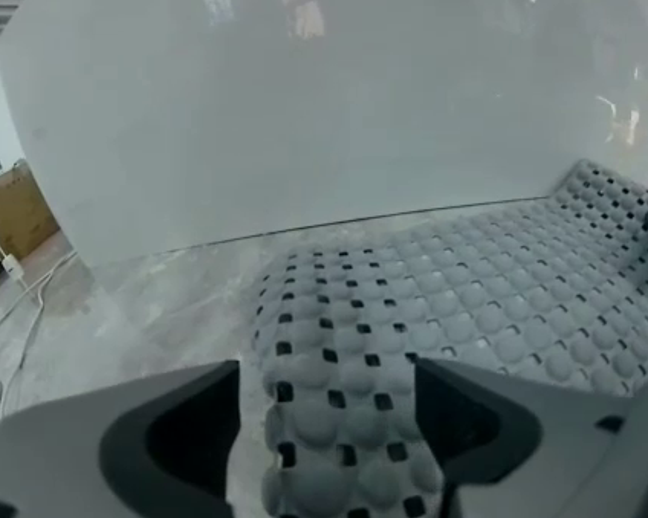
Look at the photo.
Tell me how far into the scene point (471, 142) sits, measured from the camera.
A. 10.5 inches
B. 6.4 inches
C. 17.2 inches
A. 10.5 inches

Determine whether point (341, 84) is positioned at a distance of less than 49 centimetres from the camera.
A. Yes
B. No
A. Yes

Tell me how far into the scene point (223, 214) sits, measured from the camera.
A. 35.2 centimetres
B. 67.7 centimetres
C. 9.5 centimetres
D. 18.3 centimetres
A. 35.2 centimetres

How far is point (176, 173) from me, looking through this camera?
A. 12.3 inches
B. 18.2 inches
A. 12.3 inches

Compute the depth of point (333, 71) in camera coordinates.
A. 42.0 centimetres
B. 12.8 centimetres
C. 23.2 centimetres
C. 23.2 centimetres

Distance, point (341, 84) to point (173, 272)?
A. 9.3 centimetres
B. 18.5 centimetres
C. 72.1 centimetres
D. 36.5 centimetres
D. 36.5 centimetres

